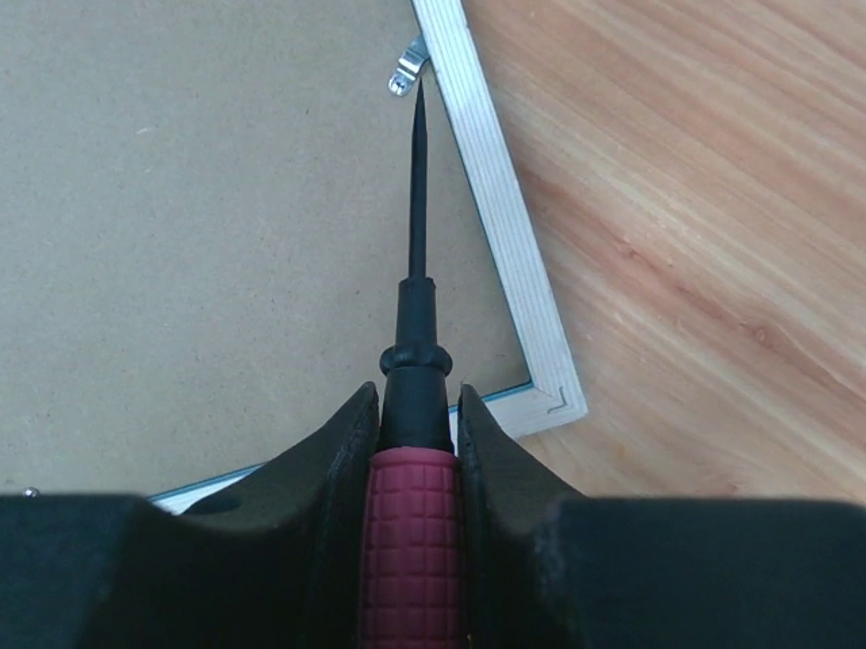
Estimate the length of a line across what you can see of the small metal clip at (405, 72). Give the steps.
Real size ≈ 2.1 cm
Opposite edges: (393, 94), (424, 41)
Apparent size = √((424 - 393)² + (94 - 41)²) = 61 px
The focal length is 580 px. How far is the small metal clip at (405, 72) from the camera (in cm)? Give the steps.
Distance from the camera = focal length · real size / apparent size = 580 · 2.1 / 61 = 20.0 cm
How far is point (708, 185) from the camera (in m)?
0.204
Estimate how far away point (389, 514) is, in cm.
10.9
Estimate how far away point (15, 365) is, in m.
0.216
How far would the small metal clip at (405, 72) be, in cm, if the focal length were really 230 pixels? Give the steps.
Distance from the camera = focal length · real size / apparent size = 230 · 2.1 / 61 = 7.9 cm
